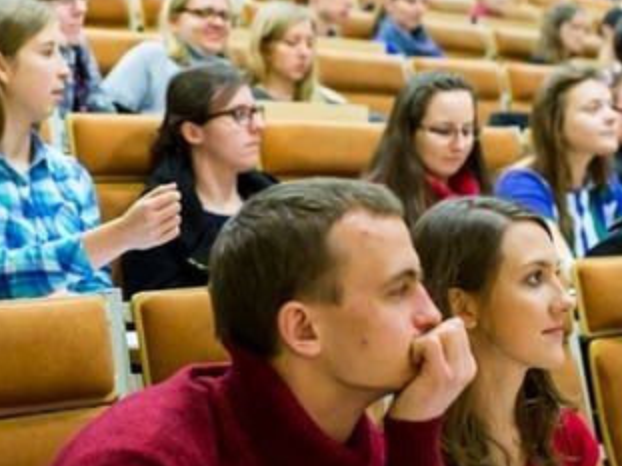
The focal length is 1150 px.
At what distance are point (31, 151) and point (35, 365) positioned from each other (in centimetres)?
80

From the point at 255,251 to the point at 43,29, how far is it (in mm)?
1093

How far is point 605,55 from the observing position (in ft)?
16.5

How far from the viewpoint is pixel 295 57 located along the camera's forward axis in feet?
10.3

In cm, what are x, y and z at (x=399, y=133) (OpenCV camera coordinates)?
(19, -21, 245)

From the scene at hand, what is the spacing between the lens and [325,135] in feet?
8.71

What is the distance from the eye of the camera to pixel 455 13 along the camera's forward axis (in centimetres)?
630

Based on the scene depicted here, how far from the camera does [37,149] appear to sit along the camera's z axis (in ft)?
6.70

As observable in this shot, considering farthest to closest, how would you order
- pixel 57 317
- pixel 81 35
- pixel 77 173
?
pixel 81 35
pixel 77 173
pixel 57 317

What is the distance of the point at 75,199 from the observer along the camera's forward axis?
2039mm

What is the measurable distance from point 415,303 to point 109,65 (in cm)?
253

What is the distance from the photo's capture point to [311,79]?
10.6 ft

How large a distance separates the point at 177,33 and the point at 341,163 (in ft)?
2.55

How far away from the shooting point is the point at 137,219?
5.71 ft

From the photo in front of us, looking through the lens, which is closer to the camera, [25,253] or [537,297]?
[537,297]

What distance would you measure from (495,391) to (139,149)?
1232 millimetres

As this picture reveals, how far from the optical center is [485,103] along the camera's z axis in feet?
14.1

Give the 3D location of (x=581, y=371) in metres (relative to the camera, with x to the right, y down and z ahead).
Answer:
(0.44, 0.22, 1.91)

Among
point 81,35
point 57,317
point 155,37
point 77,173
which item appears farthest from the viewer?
point 155,37

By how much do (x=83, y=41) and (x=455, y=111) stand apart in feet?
3.41

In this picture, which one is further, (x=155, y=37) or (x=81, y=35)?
(x=155, y=37)

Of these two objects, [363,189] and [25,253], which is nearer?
[363,189]

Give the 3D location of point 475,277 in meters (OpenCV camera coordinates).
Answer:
(0.20, 0.05, 1.39)
